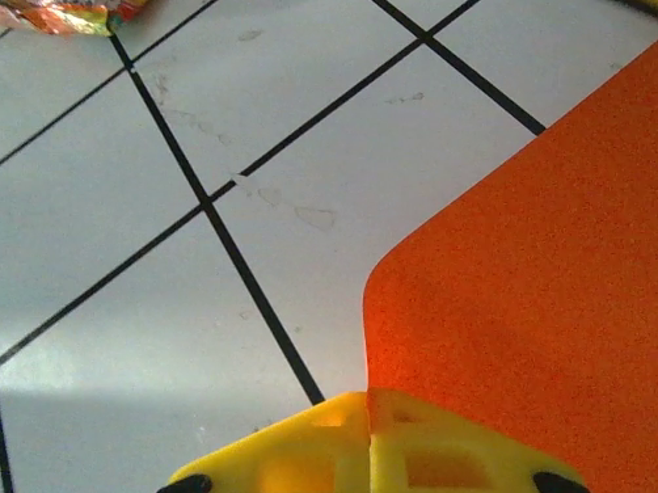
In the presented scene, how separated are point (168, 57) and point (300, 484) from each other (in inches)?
8.35

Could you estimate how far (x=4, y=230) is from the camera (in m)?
0.226

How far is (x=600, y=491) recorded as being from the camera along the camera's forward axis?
4.31 inches

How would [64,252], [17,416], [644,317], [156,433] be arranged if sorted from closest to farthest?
1. [644,317]
2. [156,433]
3. [17,416]
4. [64,252]

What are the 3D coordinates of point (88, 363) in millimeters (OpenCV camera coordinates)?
(-81, 40, 180)

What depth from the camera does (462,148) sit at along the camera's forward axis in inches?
6.33

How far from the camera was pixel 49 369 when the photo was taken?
18.6cm

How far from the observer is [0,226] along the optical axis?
0.750 feet

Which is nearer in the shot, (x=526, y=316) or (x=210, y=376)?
(x=526, y=316)

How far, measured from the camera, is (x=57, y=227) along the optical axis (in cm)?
21.5

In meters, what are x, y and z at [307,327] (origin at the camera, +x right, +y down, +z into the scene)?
(-0.006, 0.024, 0.156)

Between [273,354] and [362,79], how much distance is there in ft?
0.337

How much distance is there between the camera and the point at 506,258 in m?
0.138

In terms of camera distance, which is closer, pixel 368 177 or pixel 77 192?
pixel 368 177

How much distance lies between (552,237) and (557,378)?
37mm

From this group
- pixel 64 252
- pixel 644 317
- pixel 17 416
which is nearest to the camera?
pixel 644 317

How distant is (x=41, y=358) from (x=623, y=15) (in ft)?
0.753

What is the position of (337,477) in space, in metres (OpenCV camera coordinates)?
(0.001, 0.028, 0.064)

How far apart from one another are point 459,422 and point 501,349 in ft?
0.192

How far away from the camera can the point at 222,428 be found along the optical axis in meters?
0.153

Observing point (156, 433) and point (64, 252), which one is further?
point (64, 252)

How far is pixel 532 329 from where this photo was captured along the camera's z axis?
128 millimetres

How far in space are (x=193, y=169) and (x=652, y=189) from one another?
15.4cm
